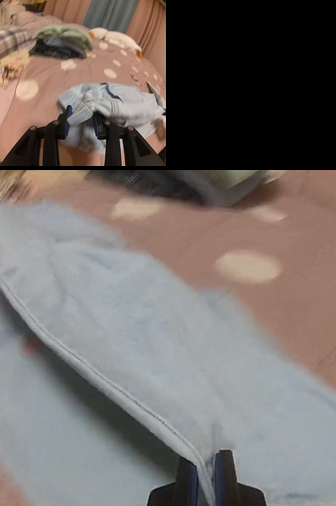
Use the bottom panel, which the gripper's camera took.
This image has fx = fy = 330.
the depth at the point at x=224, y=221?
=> I'd say 17.4 in.
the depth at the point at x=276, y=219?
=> I'd say 18.2 in.
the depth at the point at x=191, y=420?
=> I'd say 5.7 in.
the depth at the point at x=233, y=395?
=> I'd say 6.7 in.
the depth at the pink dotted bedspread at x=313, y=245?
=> I'd say 16.3 in.
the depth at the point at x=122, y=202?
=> I'd say 18.7 in.
